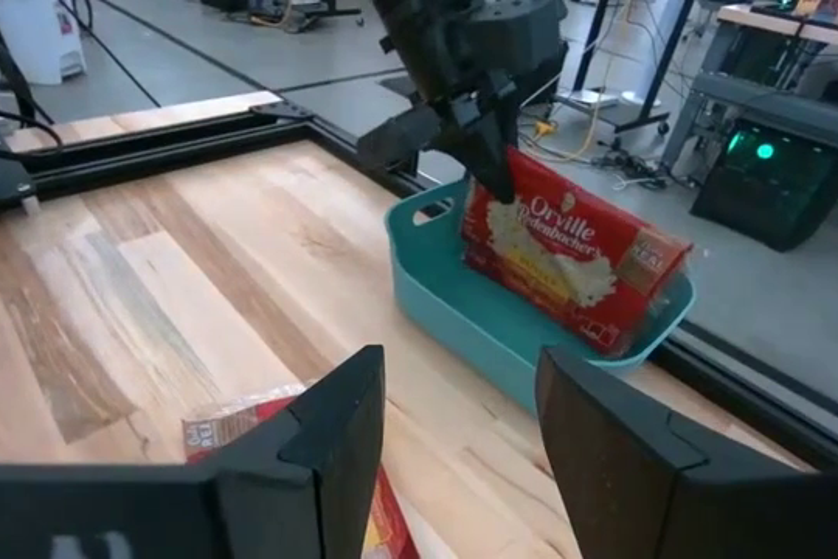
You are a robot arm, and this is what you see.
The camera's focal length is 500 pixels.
- If only the right half of the picture were blacked out, would the popcorn bag at [557, 246] be mostly blacked out too?
- yes
- Which side of the popcorn bag at [557, 246] do I nudge, right or left, so it ends up farther from the middle of the image?
- left
